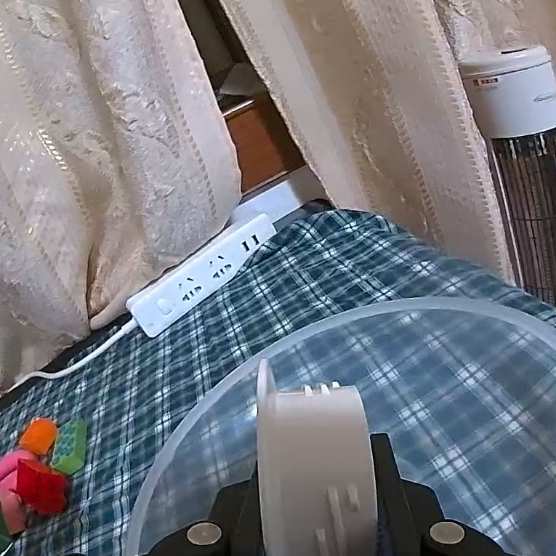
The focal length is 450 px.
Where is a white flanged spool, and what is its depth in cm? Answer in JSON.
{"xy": [317, 474], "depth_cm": 9.2}
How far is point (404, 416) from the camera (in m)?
0.229
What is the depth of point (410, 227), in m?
0.568
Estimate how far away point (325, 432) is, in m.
0.098
